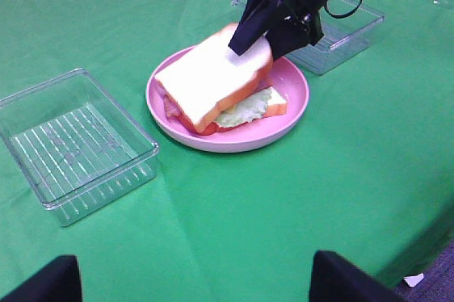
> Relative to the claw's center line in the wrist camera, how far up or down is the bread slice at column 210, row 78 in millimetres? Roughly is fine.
10 mm up
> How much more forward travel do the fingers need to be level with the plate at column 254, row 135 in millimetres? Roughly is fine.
382 mm
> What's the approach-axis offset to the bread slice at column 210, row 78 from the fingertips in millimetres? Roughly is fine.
400 mm
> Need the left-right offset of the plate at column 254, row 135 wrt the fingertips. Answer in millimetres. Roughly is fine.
81 mm to the right
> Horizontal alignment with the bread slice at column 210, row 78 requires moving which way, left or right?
right
